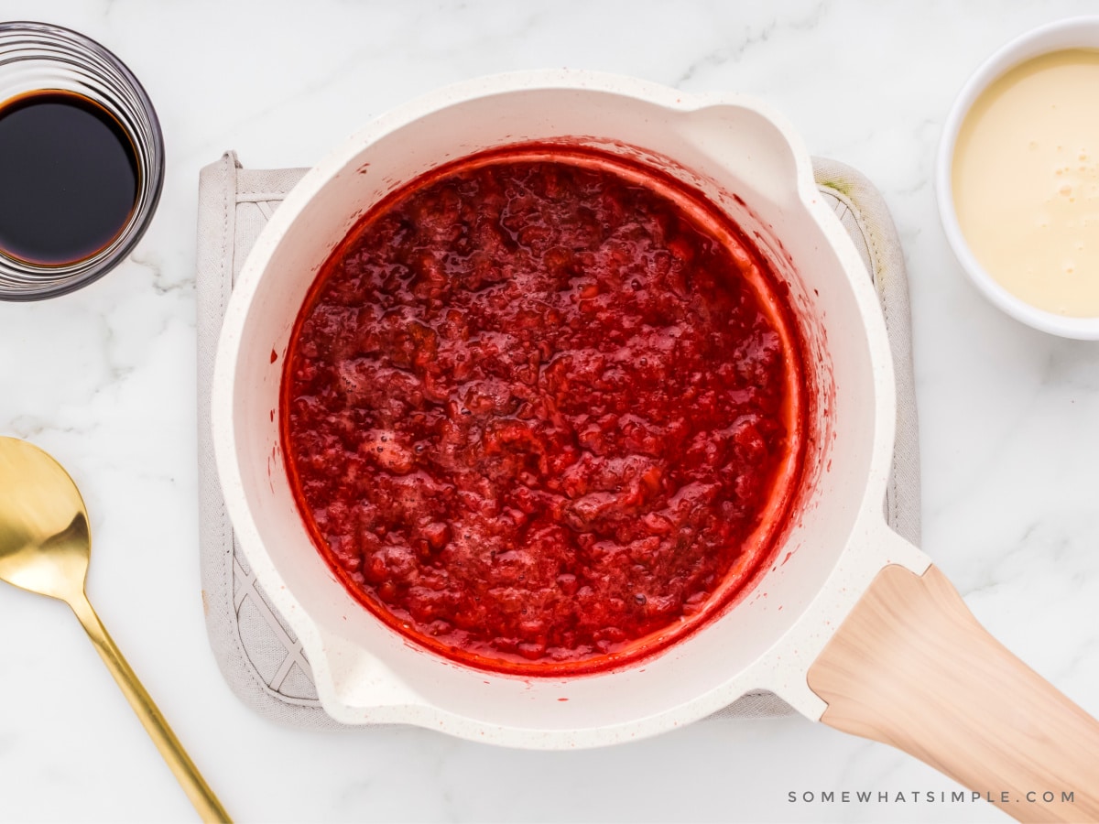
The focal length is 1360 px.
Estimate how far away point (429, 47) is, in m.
0.407
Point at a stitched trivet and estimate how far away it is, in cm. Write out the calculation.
Location: (223, 564)
Endpoints: (201, 493), (905, 317)
Apparent size = √((905 − 201)² + (493 − 317)²) = 726 px
True size ≈ 21.2 cm
Depth = focal length × true size ÷ apparent size = 1360 × 21.2 ÷ 726 = 39.7 cm
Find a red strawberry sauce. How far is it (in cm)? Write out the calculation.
Location: (545, 410)
Endpoints: (523, 150), (562, 669)
Apparent size = √((562 − 523)² + (669 − 150)²) = 520 px
True size ≈ 13.9 cm
Depth = focal length × true size ÷ apparent size = 1360 × 13.9 ÷ 520 = 36.4 cm
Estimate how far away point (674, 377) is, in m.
0.363
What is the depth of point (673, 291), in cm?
36.5
